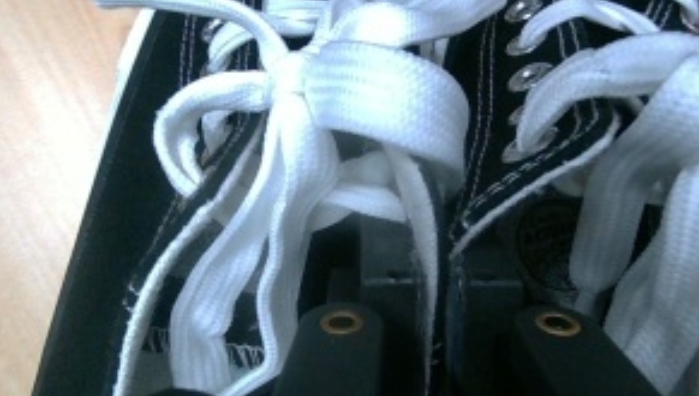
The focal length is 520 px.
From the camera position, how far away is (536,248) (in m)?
0.100

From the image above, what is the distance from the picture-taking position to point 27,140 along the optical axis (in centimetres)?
21.5

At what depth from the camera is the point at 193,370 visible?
0.320ft

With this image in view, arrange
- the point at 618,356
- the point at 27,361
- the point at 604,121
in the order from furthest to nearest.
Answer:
the point at 27,361 > the point at 604,121 > the point at 618,356

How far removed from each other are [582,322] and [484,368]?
0.64 inches

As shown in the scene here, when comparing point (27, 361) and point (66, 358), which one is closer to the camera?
point (66, 358)

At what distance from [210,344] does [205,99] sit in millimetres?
46

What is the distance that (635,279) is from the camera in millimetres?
89

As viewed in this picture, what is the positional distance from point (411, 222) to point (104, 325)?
0.064 m

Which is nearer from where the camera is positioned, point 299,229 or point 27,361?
point 299,229

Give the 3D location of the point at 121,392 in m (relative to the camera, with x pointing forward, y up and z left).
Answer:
(0.095, -0.036, 0.042)

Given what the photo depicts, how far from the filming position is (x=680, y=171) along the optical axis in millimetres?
81

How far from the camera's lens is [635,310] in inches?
3.43

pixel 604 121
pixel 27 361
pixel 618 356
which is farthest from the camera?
pixel 27 361

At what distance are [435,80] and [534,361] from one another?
4.6cm

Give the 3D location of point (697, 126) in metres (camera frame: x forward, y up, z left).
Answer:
(0.077, 0.011, -0.052)

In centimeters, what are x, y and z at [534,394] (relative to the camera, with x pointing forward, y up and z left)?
(6.3, -2.4, -2.3)

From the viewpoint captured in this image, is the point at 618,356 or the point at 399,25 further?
the point at 399,25

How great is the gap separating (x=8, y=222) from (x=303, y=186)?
172 mm

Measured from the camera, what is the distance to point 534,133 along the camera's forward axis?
0.092 meters

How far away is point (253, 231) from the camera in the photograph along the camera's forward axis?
0.311 feet

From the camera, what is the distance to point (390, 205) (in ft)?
0.306
